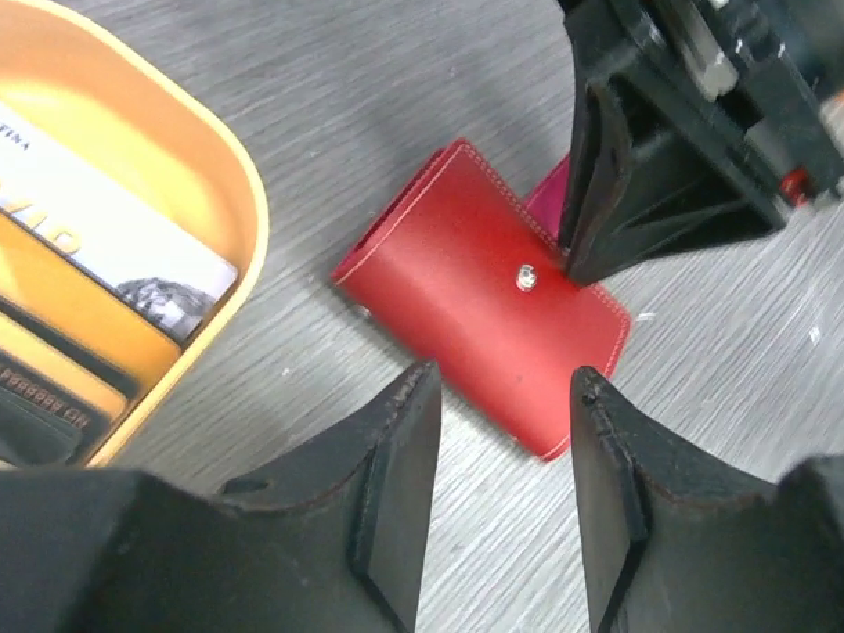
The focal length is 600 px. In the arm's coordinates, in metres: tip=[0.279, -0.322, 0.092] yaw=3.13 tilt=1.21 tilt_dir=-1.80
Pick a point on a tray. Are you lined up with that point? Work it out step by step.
Tray: at (14, 43)
Spot straight below the gripper: (403, 405)
Offset right in the picture ≈ -0.119 m
Offset up in the picture ≈ 0.081 m
Picture right, in the arm's axes = (cos(yaw), sin(yaw)) = (cos(3.13), sin(3.13)) = (-1.000, 0.012)
Picture up, in the arm's axes = (-sin(yaw), cos(yaw)) = (-0.012, -1.000)
Move = offset right × picture right + offset up × picture up = -0.119 × (-1.000, 0.012) + 0.081 × (-0.012, -1.000) = (0.118, -0.082) m
Target = tip + move = (0.279, -0.322) + (0.118, -0.082) = (0.397, -0.404) m
Length of the move = √(0.118² + (-0.082)²) = 0.144 m
Lined up (within 0.02 m)? 0.144 ≥ 0.02, so no
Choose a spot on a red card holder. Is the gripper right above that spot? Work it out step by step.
Red card holder: at (511, 327)
Spot straight below the gripper: (403, 405)
Offset right in the picture ≈ 0.030 m
Offset up in the picture ≈ 0.026 m
Picture right, in the arm's axes = (cos(yaw), sin(yaw)) = (cos(3.13), sin(3.13)) = (-1.000, 0.012)
Picture up, in the arm's axes = (-sin(yaw), cos(yaw)) = (-0.012, -1.000)
Move = offset right × picture right + offset up × picture up = 0.030 × (-1.000, 0.012) + 0.026 × (-0.012, -1.000) = (-0.030, -0.026) m
Target = tip + move = (0.279, -0.322) + (-0.030, -0.026) = (0.249, -0.348) m
Length of the move = √((-0.030)² + (-0.026)²) = 0.040 m
Lined up (within 0.02 m)? 0.040 ≥ 0.02, so no
